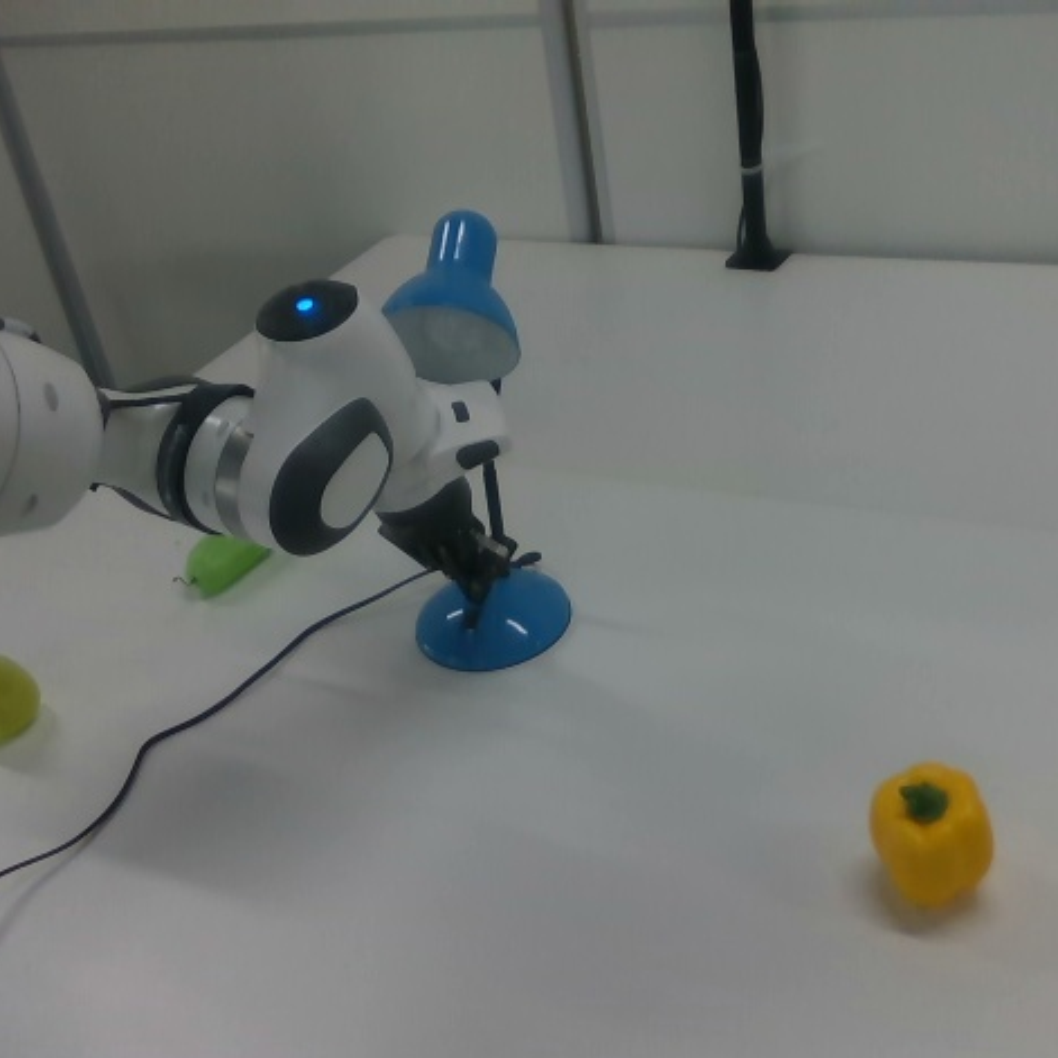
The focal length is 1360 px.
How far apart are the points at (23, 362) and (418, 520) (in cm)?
39.1
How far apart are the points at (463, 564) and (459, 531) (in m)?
0.063
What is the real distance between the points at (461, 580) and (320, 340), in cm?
31.5
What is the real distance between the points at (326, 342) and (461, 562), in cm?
28.8
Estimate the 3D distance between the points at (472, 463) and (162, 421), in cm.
22.2
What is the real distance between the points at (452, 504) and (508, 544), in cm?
6.7
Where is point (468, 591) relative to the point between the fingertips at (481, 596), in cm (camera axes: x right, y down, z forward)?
-1.0, -0.5, -2.3
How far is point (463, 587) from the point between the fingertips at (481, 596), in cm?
3.0
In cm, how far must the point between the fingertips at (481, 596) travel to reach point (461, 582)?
3.6
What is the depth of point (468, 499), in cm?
105.8
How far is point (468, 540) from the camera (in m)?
1.068
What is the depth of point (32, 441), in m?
0.668
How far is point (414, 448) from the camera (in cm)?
97.1
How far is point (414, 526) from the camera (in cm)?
103.3
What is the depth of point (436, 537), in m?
1.048
